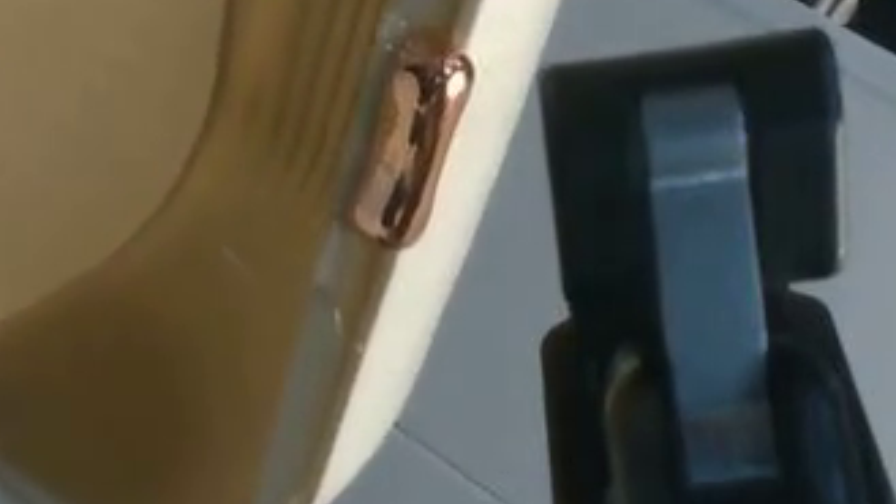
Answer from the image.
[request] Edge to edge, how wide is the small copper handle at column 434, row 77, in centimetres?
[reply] 1.3 centimetres
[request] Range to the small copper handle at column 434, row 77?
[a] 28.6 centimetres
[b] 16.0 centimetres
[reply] [a] 28.6 centimetres
